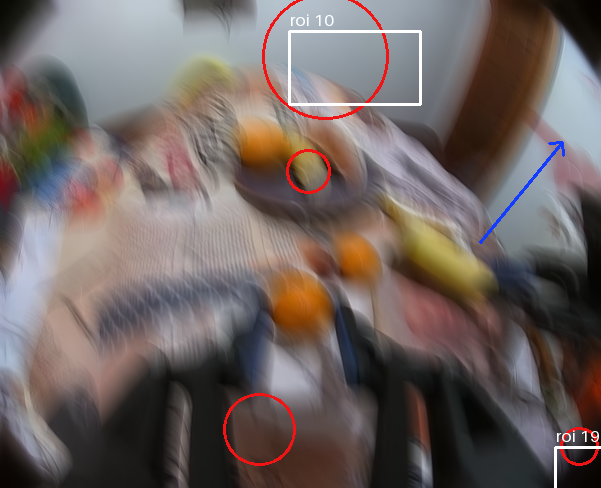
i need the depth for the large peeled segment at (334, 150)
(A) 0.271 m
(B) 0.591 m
A
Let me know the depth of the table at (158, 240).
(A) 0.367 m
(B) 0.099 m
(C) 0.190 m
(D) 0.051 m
C
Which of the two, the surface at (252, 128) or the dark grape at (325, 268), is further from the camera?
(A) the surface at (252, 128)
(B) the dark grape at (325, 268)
A
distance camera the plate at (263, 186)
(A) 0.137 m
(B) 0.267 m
B
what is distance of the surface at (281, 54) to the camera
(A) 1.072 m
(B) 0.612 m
A
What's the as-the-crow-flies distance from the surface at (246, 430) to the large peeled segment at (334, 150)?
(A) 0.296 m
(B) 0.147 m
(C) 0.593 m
A
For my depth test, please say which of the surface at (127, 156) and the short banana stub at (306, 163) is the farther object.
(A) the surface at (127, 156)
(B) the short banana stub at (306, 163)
A
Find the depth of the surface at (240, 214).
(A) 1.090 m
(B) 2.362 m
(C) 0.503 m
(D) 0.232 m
D
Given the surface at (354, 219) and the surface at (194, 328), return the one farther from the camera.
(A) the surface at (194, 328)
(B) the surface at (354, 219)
B
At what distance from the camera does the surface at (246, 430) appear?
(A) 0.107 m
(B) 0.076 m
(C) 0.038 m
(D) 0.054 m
A
